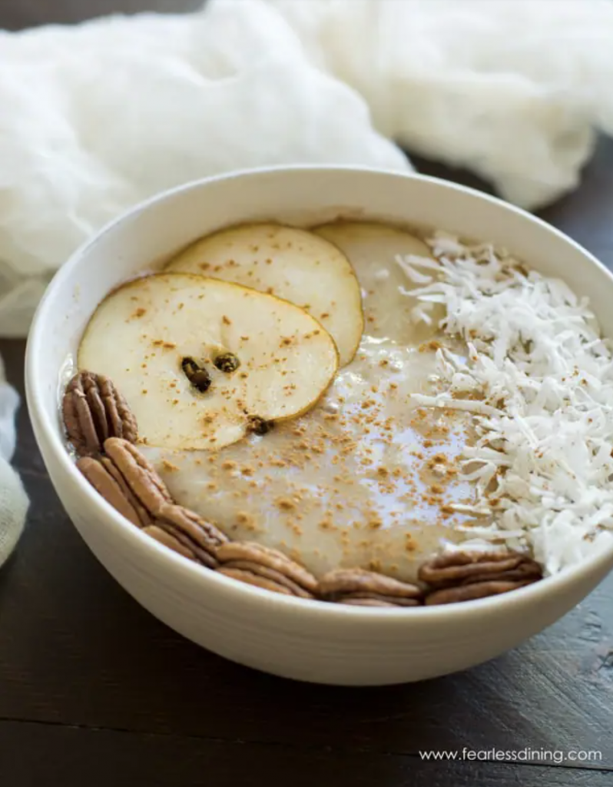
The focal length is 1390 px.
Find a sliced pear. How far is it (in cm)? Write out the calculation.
Position in the image: (207, 358)
Endpoints: (83, 341), (333, 374)
Size in the image = √((333 - 83)² + (374 - 341)²) = 252 px
Real size ≈ 6.3 cm
Depth = focal length · real size / size in the image = 1390 · 6.3 / 252 = 34.8 cm
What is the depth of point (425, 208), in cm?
38.7
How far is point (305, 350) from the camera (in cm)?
34.9
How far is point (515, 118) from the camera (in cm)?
45.7
